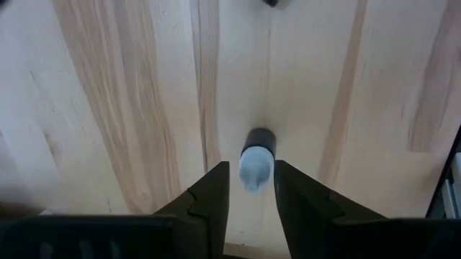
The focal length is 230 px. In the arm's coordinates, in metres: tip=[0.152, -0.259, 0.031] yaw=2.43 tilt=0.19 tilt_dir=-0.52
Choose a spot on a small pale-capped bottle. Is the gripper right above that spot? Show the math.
Small pale-capped bottle: at (256, 160)
Where the gripper would land: (253, 172)
Error right in the picture ≈ 0.001 m
Error up in the picture ≈ 0.005 m
Picture right, in the arm's axes = (cos(yaw), sin(yaw)) = (cos(2.43), sin(2.43)) = (-0.757, 0.653)
Picture up, in the arm's axes = (-sin(yaw), cos(yaw)) = (-0.653, -0.757)
Move = error right × picture right + error up × picture up = 0.001 × (-0.757, 0.653) + 0.005 × (-0.653, -0.757) = (-0.004, -0.003) m
Goal = tip + move = (0.152, -0.259) + (-0.004, -0.003) = (0.148, -0.262) m
Length of the move = √((-0.004)² + (-0.003)²) = 0.005 m
Lined up (within 0.02 m)? 0.005 < 0.02, so yes
